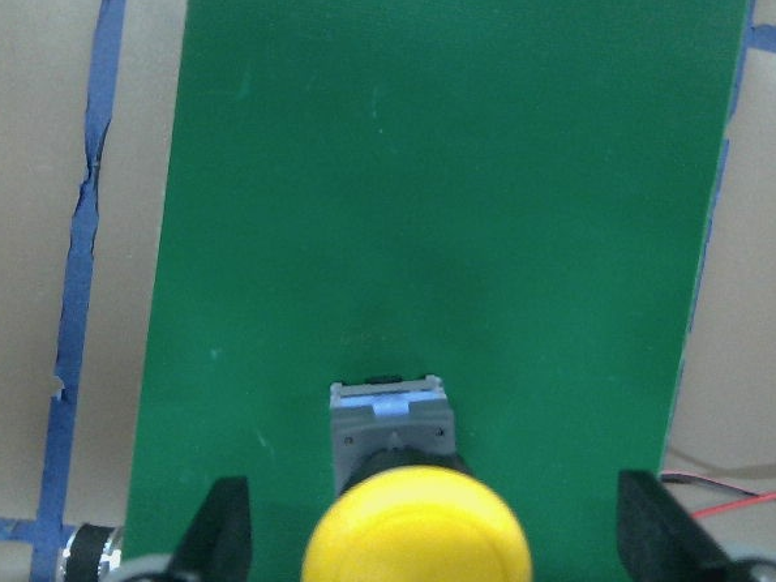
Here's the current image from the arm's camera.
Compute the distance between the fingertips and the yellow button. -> 7 cm.
